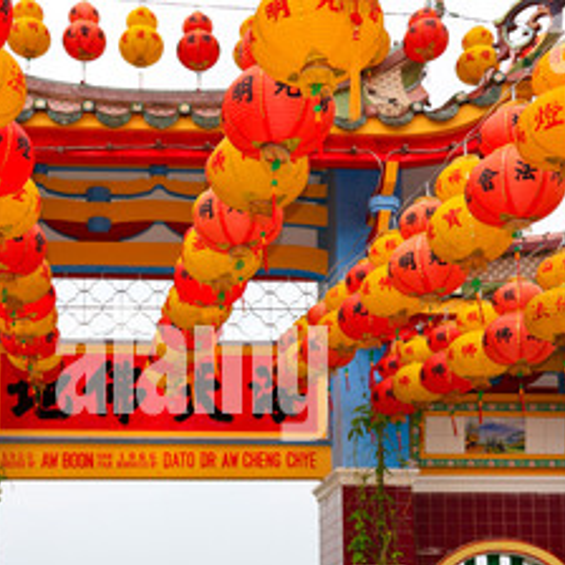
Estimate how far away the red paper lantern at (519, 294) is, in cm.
691.4
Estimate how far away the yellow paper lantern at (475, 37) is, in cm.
1021.1
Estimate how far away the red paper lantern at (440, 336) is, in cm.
808.6
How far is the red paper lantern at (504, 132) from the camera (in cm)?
514.1
